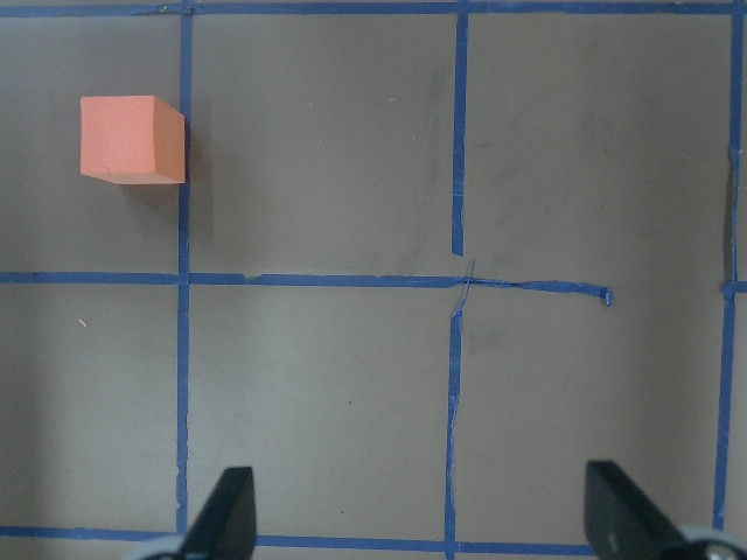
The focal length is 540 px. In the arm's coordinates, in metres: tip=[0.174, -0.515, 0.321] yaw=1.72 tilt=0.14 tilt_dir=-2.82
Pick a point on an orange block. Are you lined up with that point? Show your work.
Orange block: pixel (131, 133)
Going straight down, the gripper lands at: (402, 358)
Gap right in the image: about -0.204 m
Gap up in the image: about 0.185 m
Image right, in the arm's axes = (cos(yaw), sin(yaw)) = (cos(1.72), sin(1.72)) = (-0.149, 0.989)
Image up, in the arm's axes = (-sin(yaw), cos(yaw)) = (-0.989, -0.149)
Move = gap right * image right + gap up * image up = -0.204 * (-0.149, 0.989) + 0.185 * (-0.989, -0.149) = (-0.153, -0.229) m
Target = tip + move = (0.174, -0.515) + (-0.153, -0.229) = (0.021, -0.744) m
Length of the move = sqrt((-0.153)^2 + (-0.229)^2) = 0.275 m
Lined up (within 0.02 m)? 0.275 >= 0.02, so no
